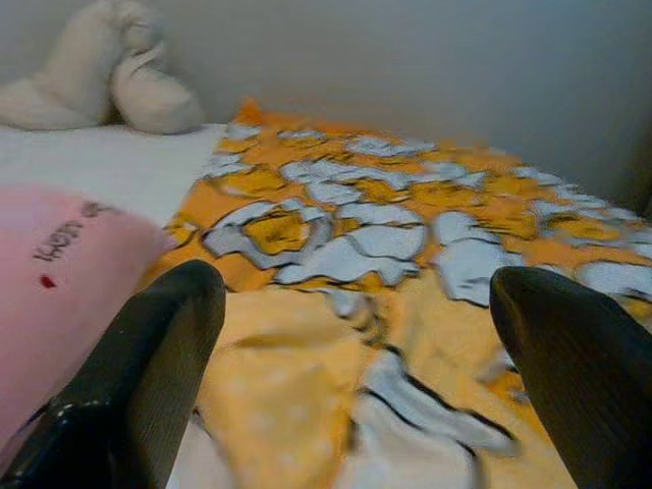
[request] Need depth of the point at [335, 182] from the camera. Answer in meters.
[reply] 0.770 m
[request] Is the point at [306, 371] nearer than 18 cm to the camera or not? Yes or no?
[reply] no
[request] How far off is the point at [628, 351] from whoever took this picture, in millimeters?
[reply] 64 mm
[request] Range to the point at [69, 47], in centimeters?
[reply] 95.6 cm
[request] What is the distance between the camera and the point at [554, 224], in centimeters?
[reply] 66.4 cm
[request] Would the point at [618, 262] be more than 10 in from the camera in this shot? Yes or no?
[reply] yes
